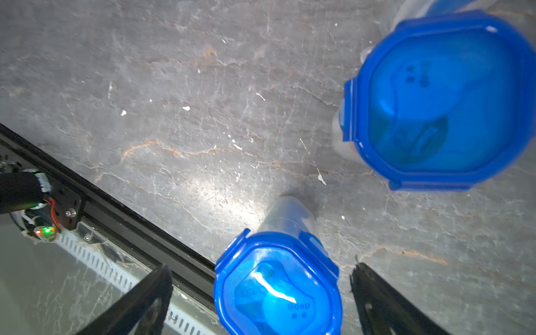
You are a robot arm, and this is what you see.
Question: How far does the arm still need to advance before the fingertips are even with the container at (276, 290) in millimeters?
Answer: approximately 11 millimetres

Question: What's the planar correction from the current tool axis to the container at (276, 290) in millimeters?
Answer: right: 8 millimetres, then down: 30 millimetres

